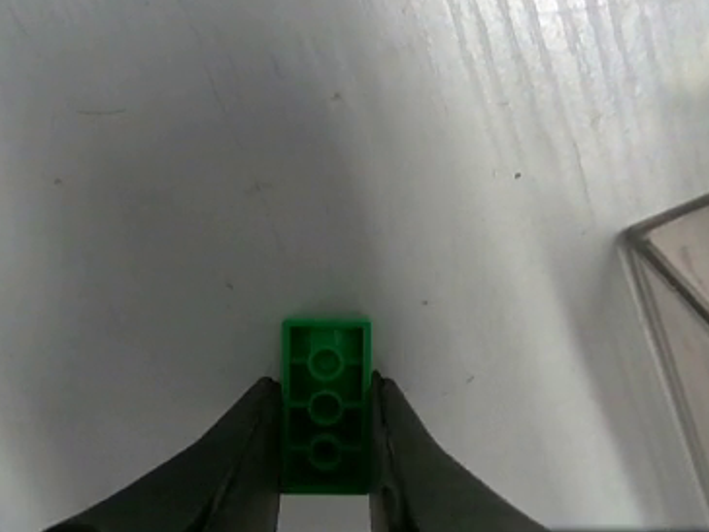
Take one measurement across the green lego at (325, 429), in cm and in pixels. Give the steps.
Actual span ≈ 3.2 cm
Edge pixels: (325, 491), (327, 319)
Span in the image = √((327 - 325)² + (491 - 319)²) = 172 px
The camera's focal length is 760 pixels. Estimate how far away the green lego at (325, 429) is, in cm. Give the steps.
Depth = focal length · actual span / span in the image = 760 · 3.2 / 172 = 14.1 cm
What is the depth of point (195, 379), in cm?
14.7
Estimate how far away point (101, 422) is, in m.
0.15
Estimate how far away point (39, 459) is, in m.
0.15
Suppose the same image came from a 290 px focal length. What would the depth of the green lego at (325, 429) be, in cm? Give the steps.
Depth = focal length · actual span / span in the image = 290 · 3.2 / 172 = 5.4 cm
